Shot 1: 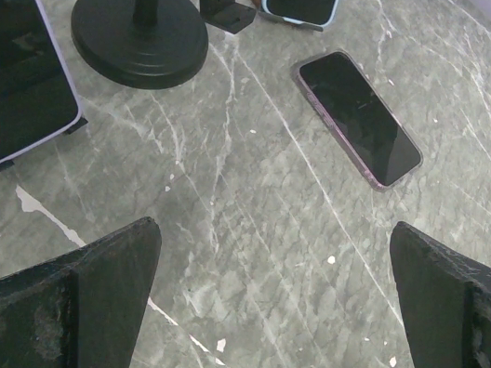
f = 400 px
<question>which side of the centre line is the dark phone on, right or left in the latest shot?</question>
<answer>Right.</answer>
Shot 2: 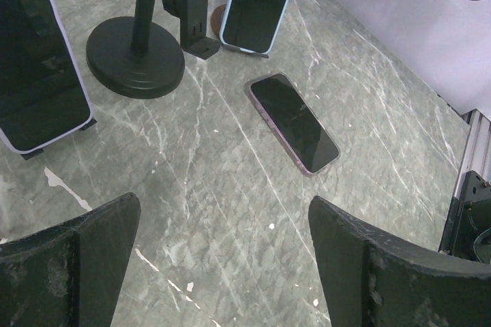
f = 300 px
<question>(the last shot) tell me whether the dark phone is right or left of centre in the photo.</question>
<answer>Left.</answer>
